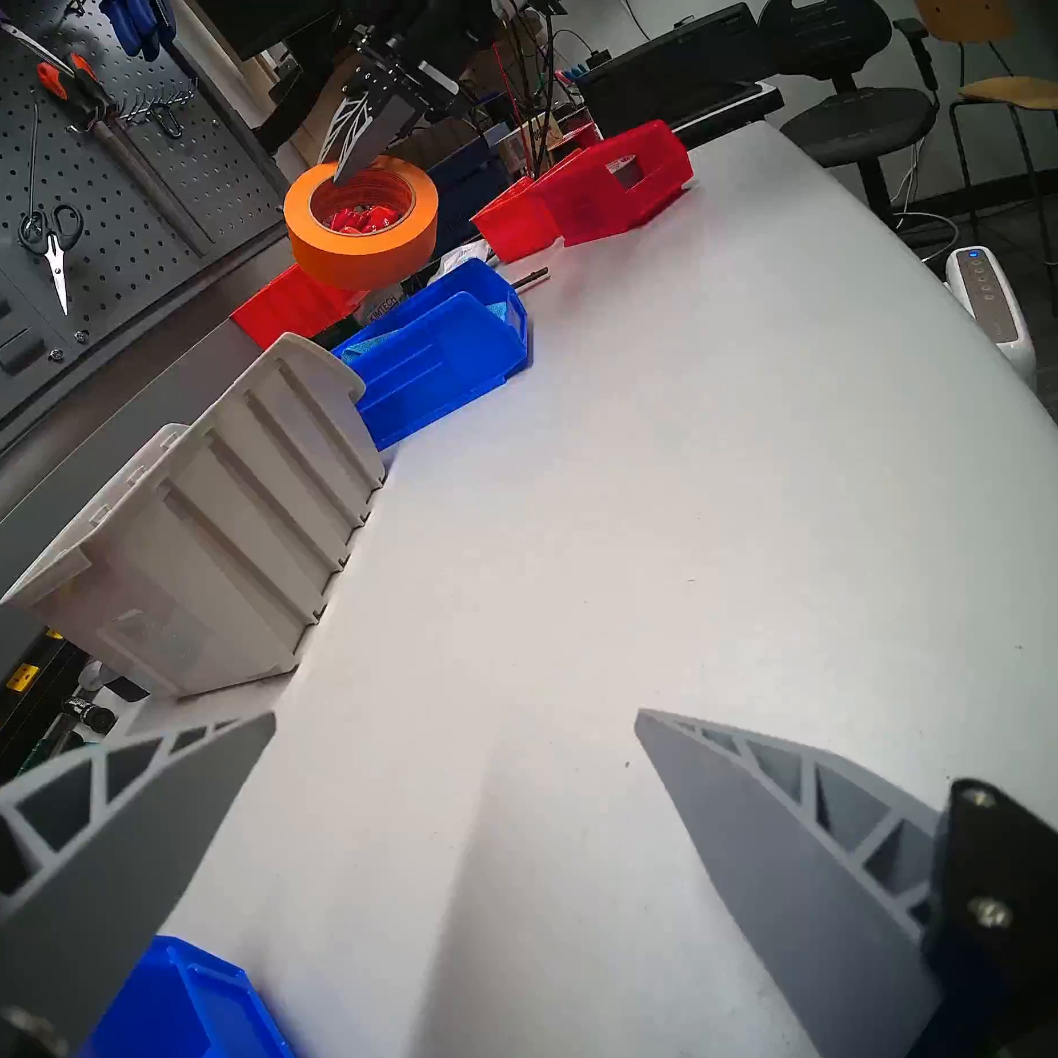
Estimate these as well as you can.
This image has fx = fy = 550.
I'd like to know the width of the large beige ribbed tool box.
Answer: 9.2 in.
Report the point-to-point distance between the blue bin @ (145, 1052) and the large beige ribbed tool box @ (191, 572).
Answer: 7.7 in.
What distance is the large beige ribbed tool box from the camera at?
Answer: 10.3 in.
